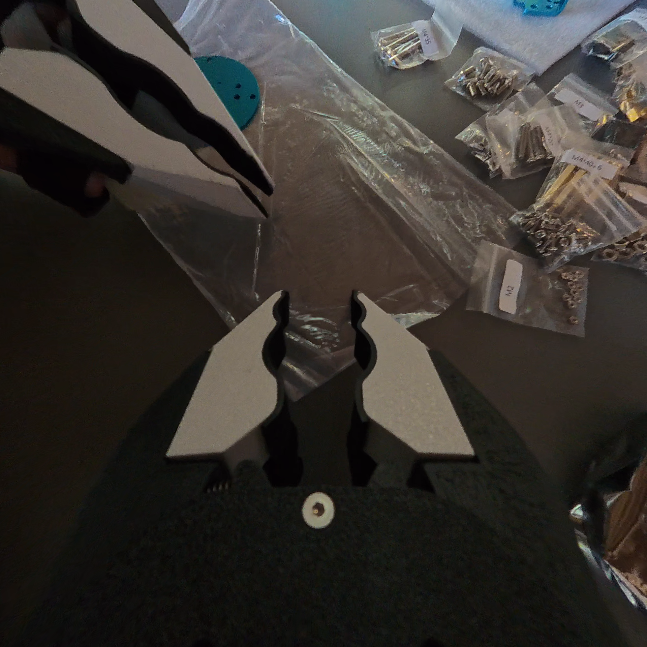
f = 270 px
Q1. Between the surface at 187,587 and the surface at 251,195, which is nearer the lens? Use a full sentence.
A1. In the depth comparison of the surface at 251,195 and the surface at 187,587, the closer one is the surface at 187,587.

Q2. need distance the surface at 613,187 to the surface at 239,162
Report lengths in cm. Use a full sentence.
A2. The distance of the surface at 613,187 from the surface at 239,162 is about 21.5 cm.

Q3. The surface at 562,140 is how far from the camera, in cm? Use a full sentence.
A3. The z-distance from the camera to the surface at 562,140 is 16.7 cm.

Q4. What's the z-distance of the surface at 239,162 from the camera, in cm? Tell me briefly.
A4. The depth at the surface at 239,162 is 14.6 cm.

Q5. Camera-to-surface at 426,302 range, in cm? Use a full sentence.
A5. From where the picture was taken, the surface at 426,302 is about 15.1 cm away.

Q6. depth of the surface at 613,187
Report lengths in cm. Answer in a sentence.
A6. The distance from the camera to the surface at 613,187 comes out to 15.9 cm.

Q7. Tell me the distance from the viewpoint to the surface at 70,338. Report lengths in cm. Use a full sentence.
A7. The estimated depth of the surface at 70,338 from the camera is 15.7 cm.

